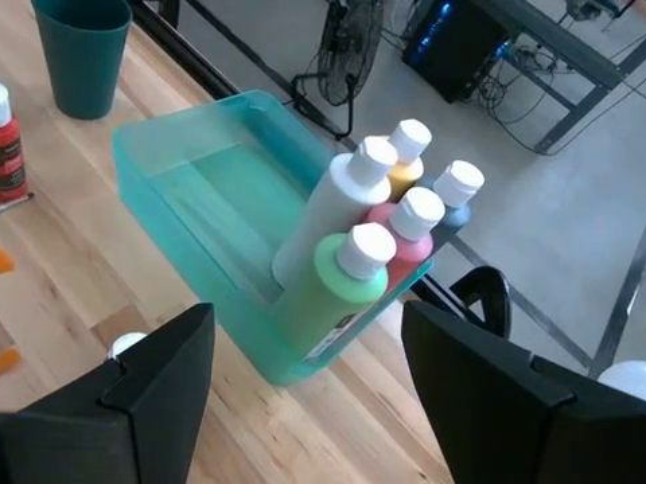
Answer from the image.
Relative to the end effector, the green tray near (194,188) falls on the left.
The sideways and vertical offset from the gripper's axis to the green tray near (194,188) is 3.7 inches left and 1.9 inches down.
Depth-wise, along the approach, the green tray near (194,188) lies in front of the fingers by 13.2 inches.
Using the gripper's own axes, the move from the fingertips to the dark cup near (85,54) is 7.0 inches left, 3.0 inches up and 12.5 inches forward.
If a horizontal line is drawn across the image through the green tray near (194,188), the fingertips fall below it.
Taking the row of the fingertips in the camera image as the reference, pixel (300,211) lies above it.
